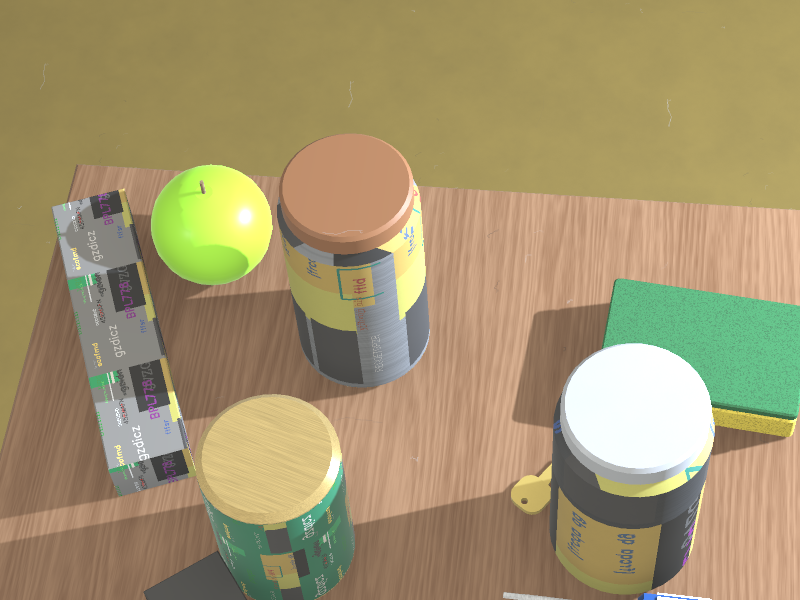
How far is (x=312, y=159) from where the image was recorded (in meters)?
0.96

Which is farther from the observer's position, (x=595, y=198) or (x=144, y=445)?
(x=595, y=198)

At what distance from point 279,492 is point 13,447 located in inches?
8.69

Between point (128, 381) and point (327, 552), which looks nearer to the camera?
point (327, 552)

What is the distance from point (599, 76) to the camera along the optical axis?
2172 mm

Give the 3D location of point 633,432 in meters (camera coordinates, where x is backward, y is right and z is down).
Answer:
(-0.873, 0.112, 0.064)

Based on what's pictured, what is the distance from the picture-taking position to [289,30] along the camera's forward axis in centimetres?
223.7

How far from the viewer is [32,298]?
80.35 inches

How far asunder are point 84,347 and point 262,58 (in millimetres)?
1216

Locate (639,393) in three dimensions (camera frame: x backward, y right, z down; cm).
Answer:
(-88.5, 11.7, 4.6)

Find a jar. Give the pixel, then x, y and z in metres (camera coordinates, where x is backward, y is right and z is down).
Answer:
(629, 467), at (-0.863, 0.109, 0.080)

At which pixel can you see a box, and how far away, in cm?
[122,344], 104.3 cm

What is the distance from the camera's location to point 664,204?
111.9 centimetres

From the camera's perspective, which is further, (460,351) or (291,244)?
(460,351)

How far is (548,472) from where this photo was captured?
102.0 cm

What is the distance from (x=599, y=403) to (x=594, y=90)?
4.331 feet

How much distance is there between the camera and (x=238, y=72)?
220.5 cm

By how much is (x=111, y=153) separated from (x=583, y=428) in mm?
1363

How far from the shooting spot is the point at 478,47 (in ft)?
7.24
